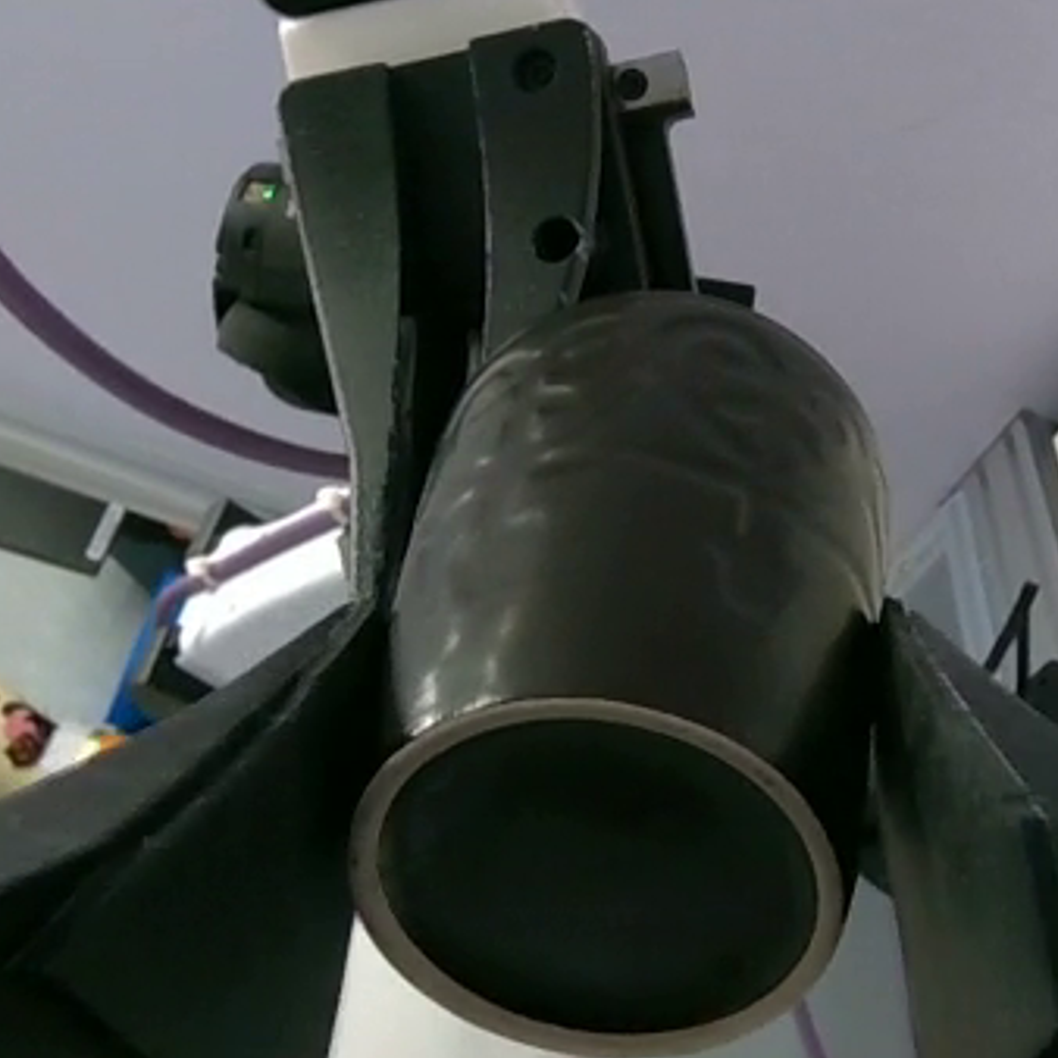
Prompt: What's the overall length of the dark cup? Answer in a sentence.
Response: In real life, the dark cup is about 8.8 cm long.

